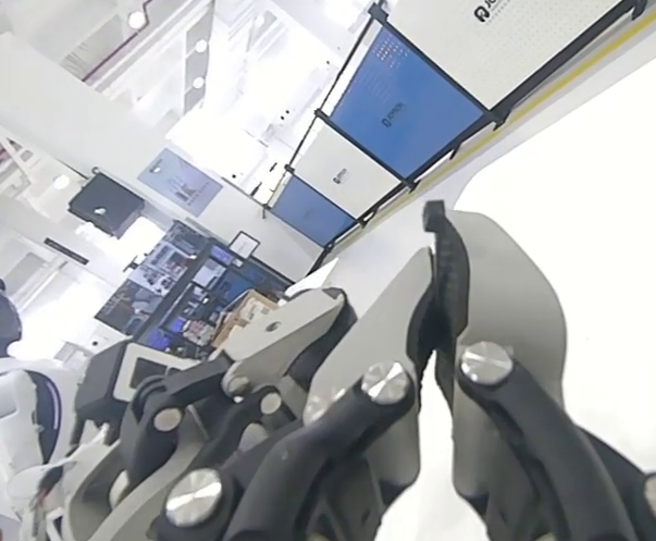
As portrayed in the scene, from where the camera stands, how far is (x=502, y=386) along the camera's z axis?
0.283ft

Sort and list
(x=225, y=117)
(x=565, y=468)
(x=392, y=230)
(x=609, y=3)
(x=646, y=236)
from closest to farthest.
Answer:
1. (x=565, y=468)
2. (x=646, y=236)
3. (x=609, y=3)
4. (x=392, y=230)
5. (x=225, y=117)

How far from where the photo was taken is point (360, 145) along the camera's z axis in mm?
4174

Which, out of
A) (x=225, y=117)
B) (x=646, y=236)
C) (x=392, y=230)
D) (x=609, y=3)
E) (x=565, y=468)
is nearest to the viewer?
(x=565, y=468)

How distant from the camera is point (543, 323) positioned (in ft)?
0.33

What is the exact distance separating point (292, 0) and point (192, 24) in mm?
1616

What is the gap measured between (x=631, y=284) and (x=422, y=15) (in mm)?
2948

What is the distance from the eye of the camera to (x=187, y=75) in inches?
330.22

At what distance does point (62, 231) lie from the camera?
812.7cm

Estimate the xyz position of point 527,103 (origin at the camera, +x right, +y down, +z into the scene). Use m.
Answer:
(1.231, -1.011, 2.738)

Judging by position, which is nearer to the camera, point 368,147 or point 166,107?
point 368,147

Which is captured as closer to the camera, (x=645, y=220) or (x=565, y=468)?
(x=565, y=468)

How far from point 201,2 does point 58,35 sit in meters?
2.07

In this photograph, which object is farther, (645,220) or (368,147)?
(368,147)

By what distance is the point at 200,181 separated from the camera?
5974 millimetres

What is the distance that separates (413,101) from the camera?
3.39 meters

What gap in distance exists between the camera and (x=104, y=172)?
5.83 meters

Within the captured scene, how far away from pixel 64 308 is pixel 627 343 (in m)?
9.07

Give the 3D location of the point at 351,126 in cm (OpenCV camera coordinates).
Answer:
(27.1, -117.9, 402.9)

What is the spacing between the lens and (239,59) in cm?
817.9

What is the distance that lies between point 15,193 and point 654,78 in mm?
9402

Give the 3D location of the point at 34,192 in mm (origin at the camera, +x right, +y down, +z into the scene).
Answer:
(-4033, -1164, 8246)

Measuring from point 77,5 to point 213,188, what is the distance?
3.80 metres
